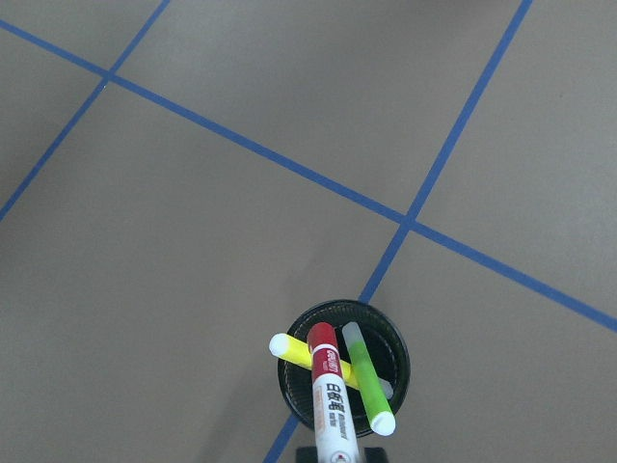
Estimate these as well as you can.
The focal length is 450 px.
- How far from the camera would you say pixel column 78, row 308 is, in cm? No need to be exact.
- 45 cm
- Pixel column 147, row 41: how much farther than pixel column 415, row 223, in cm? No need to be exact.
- 13 cm
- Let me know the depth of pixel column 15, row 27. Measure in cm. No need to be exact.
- 59 cm
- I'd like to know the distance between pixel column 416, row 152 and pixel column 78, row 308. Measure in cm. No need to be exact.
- 37 cm
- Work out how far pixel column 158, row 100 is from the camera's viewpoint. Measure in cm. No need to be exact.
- 52 cm
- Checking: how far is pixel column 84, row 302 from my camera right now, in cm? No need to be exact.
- 45 cm
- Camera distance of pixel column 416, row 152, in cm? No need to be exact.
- 45 cm
